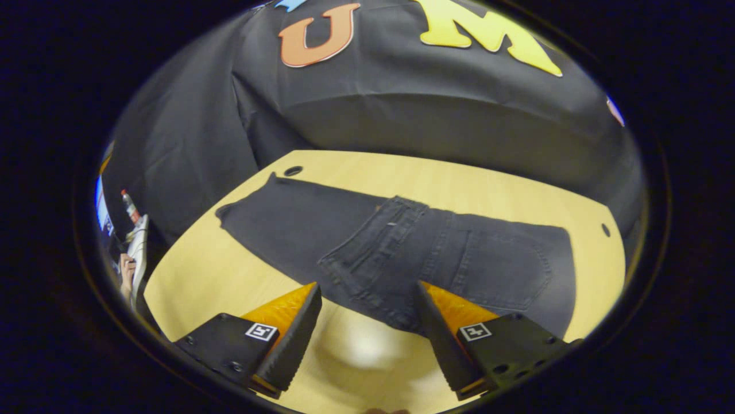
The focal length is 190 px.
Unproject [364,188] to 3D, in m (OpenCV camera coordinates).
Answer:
(-0.008, -0.051, 0.356)

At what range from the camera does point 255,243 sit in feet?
0.875

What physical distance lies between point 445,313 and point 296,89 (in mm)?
669

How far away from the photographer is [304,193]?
35.9 centimetres

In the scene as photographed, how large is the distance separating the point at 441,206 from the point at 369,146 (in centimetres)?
33.2

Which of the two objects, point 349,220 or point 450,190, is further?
point 450,190

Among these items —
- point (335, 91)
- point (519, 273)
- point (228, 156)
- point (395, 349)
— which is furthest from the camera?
point (228, 156)

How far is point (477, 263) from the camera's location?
0.621 ft

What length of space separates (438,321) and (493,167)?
463 mm

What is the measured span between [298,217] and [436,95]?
1.389ft

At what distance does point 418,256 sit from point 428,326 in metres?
0.122

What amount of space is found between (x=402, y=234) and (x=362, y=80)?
0.445 meters

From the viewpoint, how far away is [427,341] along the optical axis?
5.26 inches

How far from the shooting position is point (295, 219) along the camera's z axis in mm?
300

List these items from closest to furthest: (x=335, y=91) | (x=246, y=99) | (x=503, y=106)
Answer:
(x=503, y=106), (x=335, y=91), (x=246, y=99)

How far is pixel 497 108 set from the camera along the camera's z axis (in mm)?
273

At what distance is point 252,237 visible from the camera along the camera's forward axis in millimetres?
278

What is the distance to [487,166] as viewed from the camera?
0.394 meters

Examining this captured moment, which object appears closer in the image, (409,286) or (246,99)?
(409,286)

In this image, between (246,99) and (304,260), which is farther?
(246,99)

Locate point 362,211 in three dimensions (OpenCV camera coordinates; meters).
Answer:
(-0.010, -0.001, 0.296)

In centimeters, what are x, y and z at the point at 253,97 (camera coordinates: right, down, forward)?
(-42.8, -48.3, 45.2)

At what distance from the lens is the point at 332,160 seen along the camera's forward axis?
498 mm
